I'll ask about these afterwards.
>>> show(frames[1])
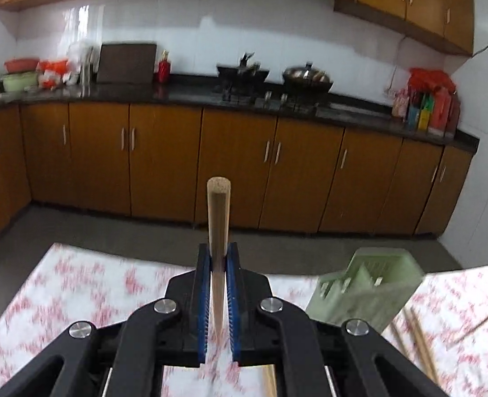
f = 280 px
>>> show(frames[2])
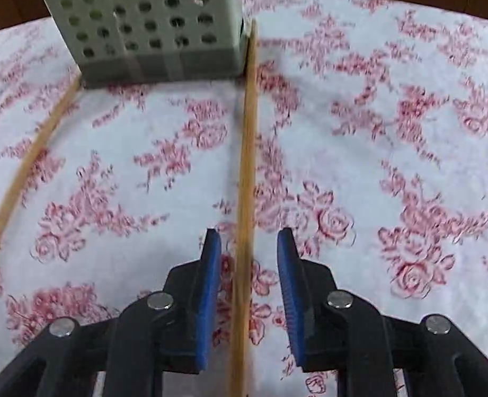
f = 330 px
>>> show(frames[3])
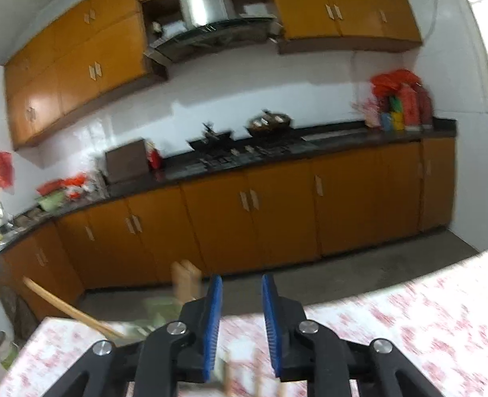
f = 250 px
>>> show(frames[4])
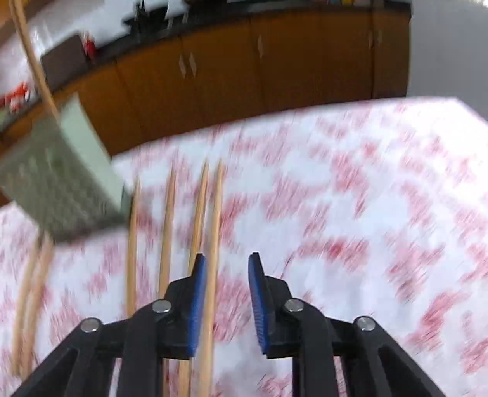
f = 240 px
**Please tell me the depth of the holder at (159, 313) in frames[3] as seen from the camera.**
About 1.0 feet

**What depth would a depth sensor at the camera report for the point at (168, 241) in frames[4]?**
About 0.7 feet

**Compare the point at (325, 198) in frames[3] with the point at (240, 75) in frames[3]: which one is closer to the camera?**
The point at (325, 198) in frames[3]

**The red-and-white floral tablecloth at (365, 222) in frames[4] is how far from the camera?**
About 0.7 feet

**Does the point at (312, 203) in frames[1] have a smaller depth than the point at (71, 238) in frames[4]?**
No

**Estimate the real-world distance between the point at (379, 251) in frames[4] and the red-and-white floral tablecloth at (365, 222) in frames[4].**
About 0.1 feet

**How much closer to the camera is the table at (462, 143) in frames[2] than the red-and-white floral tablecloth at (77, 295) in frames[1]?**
0.6 feet

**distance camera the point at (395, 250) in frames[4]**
About 0.6 feet

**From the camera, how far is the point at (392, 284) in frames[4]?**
About 0.5 feet

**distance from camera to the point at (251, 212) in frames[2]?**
About 0.5 feet

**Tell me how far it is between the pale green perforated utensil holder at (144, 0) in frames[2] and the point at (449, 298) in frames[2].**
About 0.7 feet

